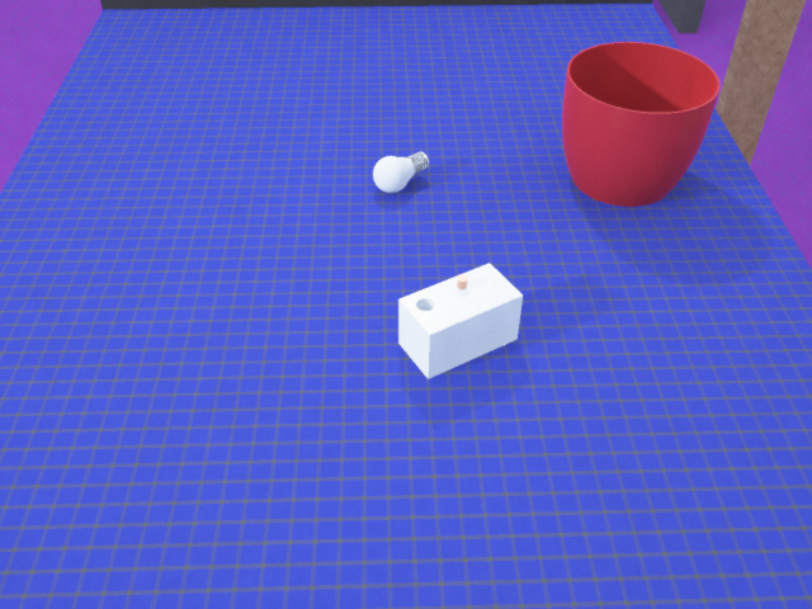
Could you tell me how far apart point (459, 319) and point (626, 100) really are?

~10.7 inches.

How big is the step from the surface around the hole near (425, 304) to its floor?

~0.3 inches.

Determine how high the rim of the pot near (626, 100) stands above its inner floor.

~3.1 inches.

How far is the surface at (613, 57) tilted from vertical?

~1°.

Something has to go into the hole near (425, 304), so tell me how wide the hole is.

~0.4 inches.

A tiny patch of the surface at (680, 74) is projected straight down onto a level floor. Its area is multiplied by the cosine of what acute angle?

~89°.

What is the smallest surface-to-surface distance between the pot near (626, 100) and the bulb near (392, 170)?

~3.9 inches.

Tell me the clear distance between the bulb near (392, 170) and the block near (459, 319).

~5.0 inches.

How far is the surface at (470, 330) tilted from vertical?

~0°.

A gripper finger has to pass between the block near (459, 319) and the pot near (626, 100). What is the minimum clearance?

~5.1 inches.

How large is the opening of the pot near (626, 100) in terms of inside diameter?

~3.9 inches.

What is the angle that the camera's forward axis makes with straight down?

~47°.

